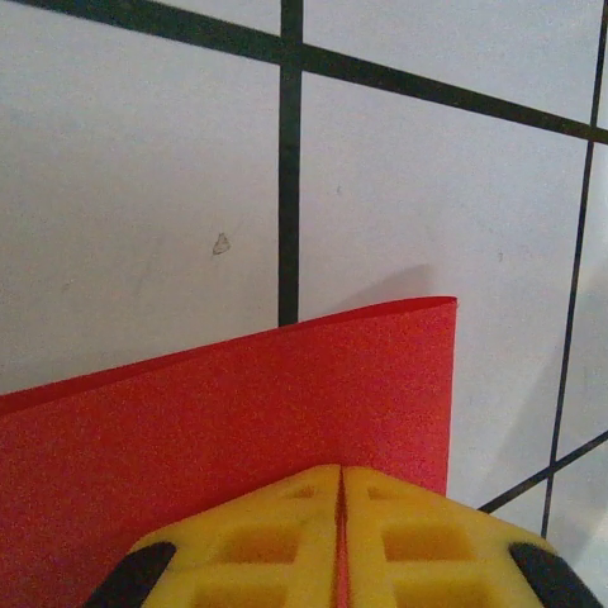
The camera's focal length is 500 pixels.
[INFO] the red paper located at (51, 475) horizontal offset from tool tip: 3.5 cm left
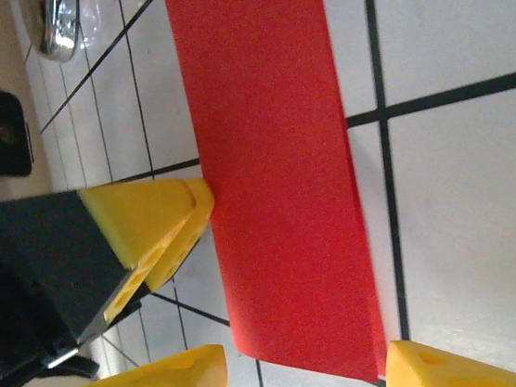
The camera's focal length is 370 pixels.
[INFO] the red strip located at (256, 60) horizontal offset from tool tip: 2.0 cm left
